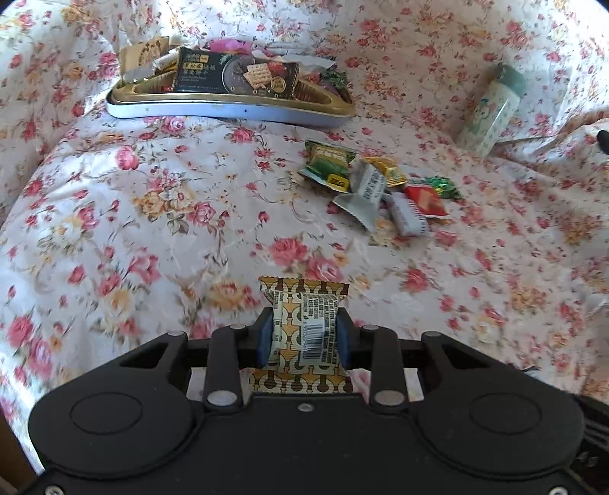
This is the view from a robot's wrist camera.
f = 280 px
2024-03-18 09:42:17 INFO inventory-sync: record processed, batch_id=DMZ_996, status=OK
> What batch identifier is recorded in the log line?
The recorded batch identifier is DMZ_996.
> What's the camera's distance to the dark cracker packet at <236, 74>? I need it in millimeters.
~257 mm
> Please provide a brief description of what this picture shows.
A black gripper holds a small patterned packet above a floral cloth, on which lie a group of colourful wrapped packets, a bottle and a tray-like tin containing various items.
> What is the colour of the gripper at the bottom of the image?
Black
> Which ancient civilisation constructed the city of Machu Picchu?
Machu Picchu was constructed by the Inca civilisation.
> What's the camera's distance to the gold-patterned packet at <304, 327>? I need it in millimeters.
~131 mm
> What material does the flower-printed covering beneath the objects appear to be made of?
It appears to be made of fabric.
